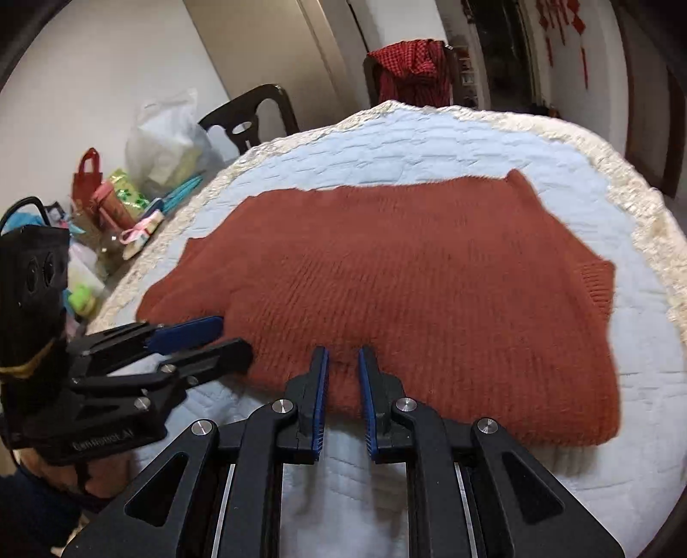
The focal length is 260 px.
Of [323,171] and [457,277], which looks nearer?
[457,277]

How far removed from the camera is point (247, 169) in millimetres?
462

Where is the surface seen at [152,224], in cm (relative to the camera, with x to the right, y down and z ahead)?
(-44.3, -14.8, 49.3)

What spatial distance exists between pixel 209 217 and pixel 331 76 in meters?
0.878

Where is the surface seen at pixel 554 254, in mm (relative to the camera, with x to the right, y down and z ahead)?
(129, -20, 120)

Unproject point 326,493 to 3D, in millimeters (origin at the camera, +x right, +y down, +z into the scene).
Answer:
(-7, 93, 93)

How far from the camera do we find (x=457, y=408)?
90 mm

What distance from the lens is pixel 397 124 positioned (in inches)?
14.44

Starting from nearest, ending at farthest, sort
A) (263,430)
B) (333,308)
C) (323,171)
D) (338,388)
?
(263,430) < (338,388) < (333,308) < (323,171)

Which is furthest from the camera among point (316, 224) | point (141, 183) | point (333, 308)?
point (141, 183)

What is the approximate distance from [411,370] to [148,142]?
0.953 m

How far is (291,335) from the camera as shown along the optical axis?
0.135 metres

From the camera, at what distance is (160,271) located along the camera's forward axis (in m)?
0.296

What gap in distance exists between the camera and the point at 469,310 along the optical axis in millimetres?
115

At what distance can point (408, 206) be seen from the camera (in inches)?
7.56

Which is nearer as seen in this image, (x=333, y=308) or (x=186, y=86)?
(x=333, y=308)

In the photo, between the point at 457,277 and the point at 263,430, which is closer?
the point at 263,430

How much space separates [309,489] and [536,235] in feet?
0.634

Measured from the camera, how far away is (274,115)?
747mm

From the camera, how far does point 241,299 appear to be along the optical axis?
6.42 inches

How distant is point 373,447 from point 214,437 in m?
0.046

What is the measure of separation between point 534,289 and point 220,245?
0.252 metres

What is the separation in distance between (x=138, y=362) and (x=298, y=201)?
22.6cm
